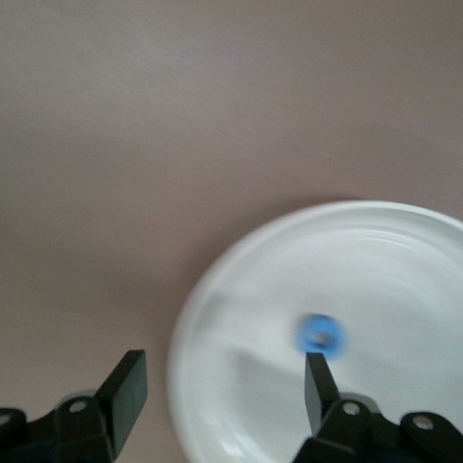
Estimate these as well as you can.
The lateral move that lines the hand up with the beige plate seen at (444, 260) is 0.11 m right.
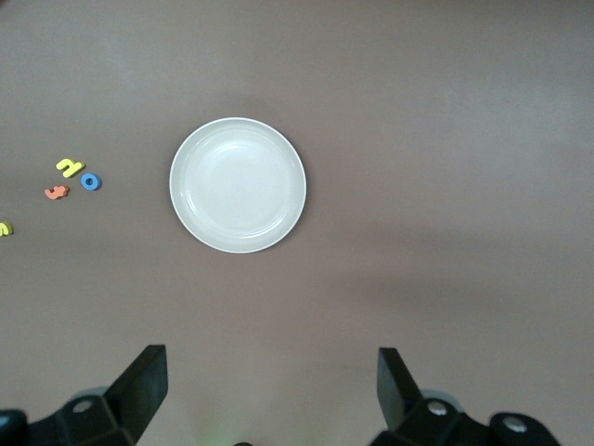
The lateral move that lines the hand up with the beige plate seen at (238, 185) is 0.08 m left.
